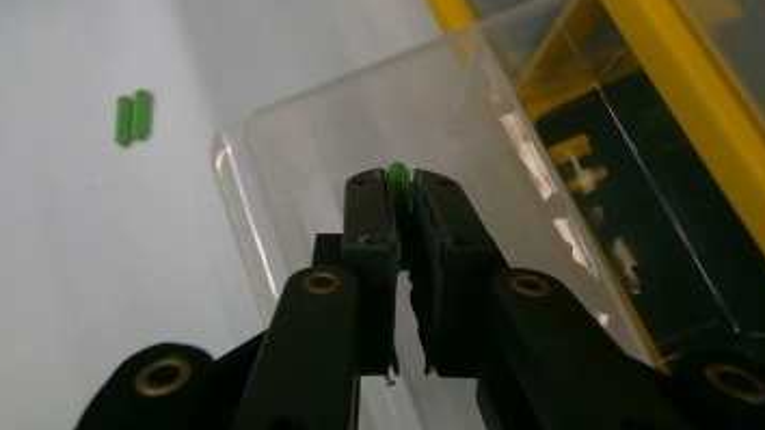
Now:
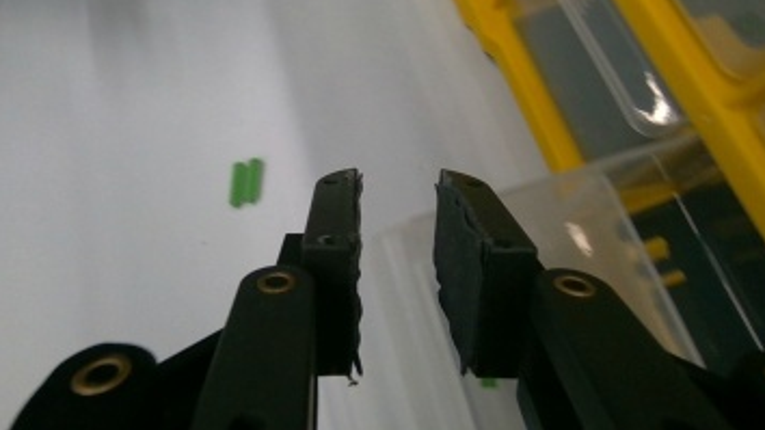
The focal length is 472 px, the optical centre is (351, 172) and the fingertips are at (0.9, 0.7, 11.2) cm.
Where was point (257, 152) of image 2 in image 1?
[143, 83]
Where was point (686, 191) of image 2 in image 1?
[606, 81]
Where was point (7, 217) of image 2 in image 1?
out of view
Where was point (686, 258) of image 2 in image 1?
[608, 152]
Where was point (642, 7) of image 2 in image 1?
out of view
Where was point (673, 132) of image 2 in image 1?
out of view
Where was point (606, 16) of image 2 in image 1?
out of view
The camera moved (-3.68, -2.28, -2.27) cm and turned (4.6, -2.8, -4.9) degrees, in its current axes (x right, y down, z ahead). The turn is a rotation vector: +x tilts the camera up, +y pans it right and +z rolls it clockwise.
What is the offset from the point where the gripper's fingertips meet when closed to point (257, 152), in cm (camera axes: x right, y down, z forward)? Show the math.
In image 1: (143, 83)
Lens distortion: small
With the camera's turn undone = (143, 83) rotated by (-4.6, 2.8, 4.9) degrees = (179, 107)
Parallax in x = 179 - 257 = -78 px
Pixels from centre = 179 - 351 = -172 px
Depth = (focal length · move right - pixels from centre · move ahead) / parallax = (472 · (-3.68) - (-172) · (-2.27)) / (-78) = (-1736.96 - 390.44) / (-78) = -2127.4 / (-78) = 27.3 cm
Right of the camera = (x - centre x) · depth / focal length = (257 - 351) · 27.3 / 472 = -5.4 cm
Down from the camera = (y - centre y) · depth / focal length = (152 - 172) · 27.3 / 472 = -1.2 cm
Offset = (right, down, depth) - fingertips = (-5.4, -1.2, 27.3) - (0.9, 0.7, 11.2) = (-6.3, -1.9, 16.1) cm
If I closed now, would that point be between the fingertips? no
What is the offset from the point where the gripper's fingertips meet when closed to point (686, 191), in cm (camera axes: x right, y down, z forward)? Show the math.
In image 1: (606, 81)
Lens distortion: small
With the camera's turn undone = (606, 81) rotated by (-4.6, 2.8, 4.9) degrees = (639, 141)
Parallax in y = 141 - 191 = -50 px
Pixels from centre = 141 - 172 = -31 px
Depth = (focal length · move down - pixels from centre · move ahead) / parallax = (472 · (-2.28) - (-31) · (-2.27)) / (-50) = (-1076.16 - 70.37) / (-50) = -1146.53 / (-50) = 22.9 cm
Right of the camera ≈ 16.4 cm
Down from the camera ≈ 0.9 cm
Offset = (right, down, depth) - fingertips = (16.4, 0.9, 22.9) - (0.9, 0.7, 11.2) = (15.5, 0.2, 11.7) cm
If I closed now, would that point be between the fingertips? no
